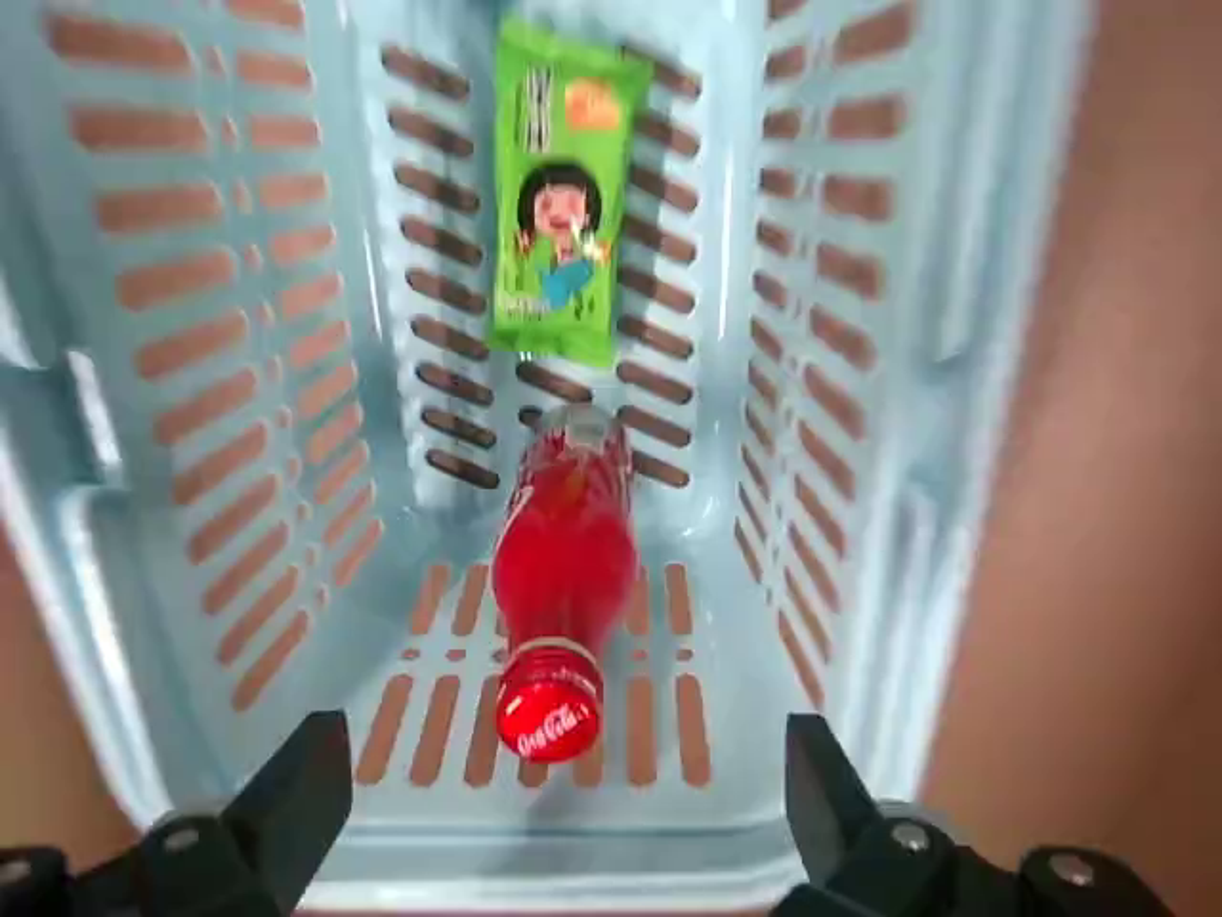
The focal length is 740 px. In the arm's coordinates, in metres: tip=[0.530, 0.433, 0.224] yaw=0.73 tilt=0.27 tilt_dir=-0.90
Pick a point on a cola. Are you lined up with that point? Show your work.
Cola: at (558, 575)
Spot straight below the gripper: (596, 477)
Offset right in the image ≈ -0.010 m
Offset up in the image ≈ -0.011 m
Image right, in the arm's axes = (cos(yaw), sin(yaw)) = (cos(0.73), sin(0.73)) = (0.745, 0.667)
Image up, in the arm's axes = (-sin(yaw), cos(yaw)) = (-0.667, 0.745)
Move = offset right · image right + offset up · image up = -0.010 · (0.745, 0.667) + (-0.011) · (-0.667, 0.745) = (0.000, -0.015) m
Target = tip + move = (0.530, 0.433) + (0.000, -0.015) = (0.530, 0.418) m
Length of the move = √(0.000² + (-0.015)²) = 0.015 m
Lined up (within 0.02 m)? 0.015 < 0.02, so yes
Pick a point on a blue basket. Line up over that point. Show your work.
Blue basket: at (174, 381)
Spot straight below the gripper: (596, 477)
Offset right in the image ≈ -0.117 m
Offset up in the image ≈ 0.054 m
Image right, in the arm's axes = (cos(yaw), sin(yaw)) = (cos(0.73), sin(0.73)) = (0.745, 0.667)
Image up, in the arm's axes = (-sin(yaw), cos(yaw)) = (-0.667, 0.745)
Move = offset right · image right + offset up · image up = -0.117 · (0.745, 0.667) + 0.054 · (-0.667, 0.745) = (-0.123, -0.038) m
Target = tip + move = (0.530, 0.433) + (-0.123, -0.038) = (0.407, 0.395) m
Length of the move = √((-0.123)² + (-0.038)²) = 0.129 m
Lined up before moving (within 0.02 m)? 0.129 ≥ 0.02, so no
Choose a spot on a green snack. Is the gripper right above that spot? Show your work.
Green snack: at (558, 191)
Spot straight below the gripper: (596, 477)
Offset right in the image ≈ -0.015 m
Offset up in the image ≈ 0.099 m
Image right, in the arm's axes = (cos(yaw), sin(yaw)) = (cos(0.73), sin(0.73)) = (0.745, 0.667)
Image up, in the arm's axes = (-sin(yaw), cos(yaw)) = (-0.667, 0.745)
Move = offset right · image right + offset up · image up = -0.015 · (0.745, 0.667) + 0.099 · (-0.667, 0.745) = (-0.077, 0.064) m
Target = tip + move = (0.530, 0.433) + (-0.077, 0.064) = (0.453, 0.497) m
Length of the move = √((-0.077)² + 0.064²) = 0.100 m
Lined up (within 0.02 m)? 0.100 ≥ 0.02, so no
